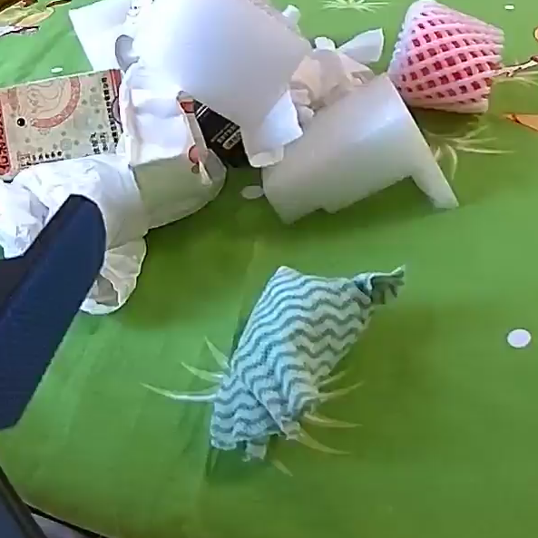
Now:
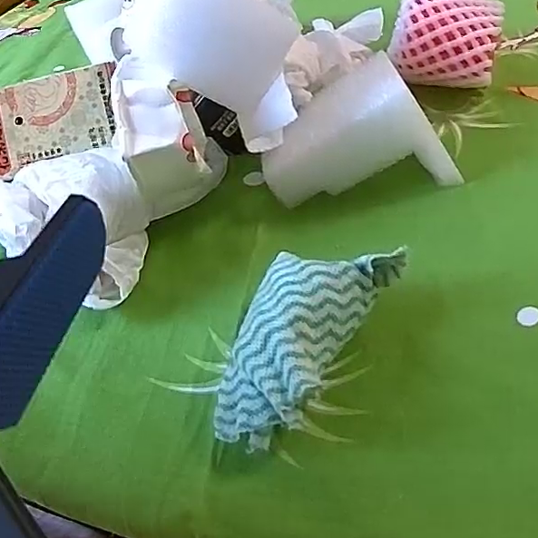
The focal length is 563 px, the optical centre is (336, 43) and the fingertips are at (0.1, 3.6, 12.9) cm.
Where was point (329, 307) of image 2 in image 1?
[328, 322]
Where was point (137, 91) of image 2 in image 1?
[146, 100]
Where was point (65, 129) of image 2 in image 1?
[67, 132]
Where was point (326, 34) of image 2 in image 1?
[328, 53]
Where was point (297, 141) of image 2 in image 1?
[297, 157]
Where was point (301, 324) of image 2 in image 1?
[301, 337]
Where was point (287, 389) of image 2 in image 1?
[287, 401]
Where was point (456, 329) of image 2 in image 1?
[448, 348]
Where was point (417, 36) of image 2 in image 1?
[418, 60]
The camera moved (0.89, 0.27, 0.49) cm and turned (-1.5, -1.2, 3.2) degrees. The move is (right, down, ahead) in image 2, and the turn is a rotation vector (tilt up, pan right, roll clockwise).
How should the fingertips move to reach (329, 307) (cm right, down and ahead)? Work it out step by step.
Match in image 1: (328, 322)
Lens distortion: significant, but it mostly cancels in the depth
Corrected for the turn = (328, 322) rotated by (1.5, 1.2, -3.2) degrees = (355, 304)
Shift in x = 355 - 329 = 26 px
Pixels from centre = 355 - 336 = 19 px
Depth = (focal length · move right - pixels from centre · move ahead) / shift = (563 · 0.89 - 19 · 0.49) / 26 = (501.07 - 9.31) / 26 = 491.76 / 26 = 18.9 cm
Right of the camera ≈ -0.3 cm
Down from the camera ≈ 9.6 cm
From the fingertips = (right, down, depth) - fingertips = (-0.3, 9.6, 18.9) - (0.1, 3.6, 12.9) = (-0.4, 6.0, 6.0) cm
Between the fingers? no
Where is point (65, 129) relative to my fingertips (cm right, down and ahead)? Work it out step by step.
Match in image 1: (67, 132)
Lens distortion: significant, but it mostly cancels in the depth
Corrected for the turn = (67, 132) rotated by (1.5, 1.2, -3.2) degrees = (87, 131)
Shift in x = 87 - 65 = 22 px
Pixels from centre = 87 - 336 = -249 px
Depth = (focal length · move right - pixels from centre · move ahead) / shift = (563 · 0.89 - (-249) · 0.49) / 22 = (501.07 - (-122.01)) / 22 = 623.08 / 22 = 28.3 cm
Right of the camera ≈ -15.0 cm
Down from the camera ≈ 4.7 cm
From the fingertips = (right, down, depth) - fingertips = (-15.0, 4.7, 28.3) - (0.1, 3.6, 12.9) = (-15.1, 1.1, 15.4) cm
Between the fingers? no
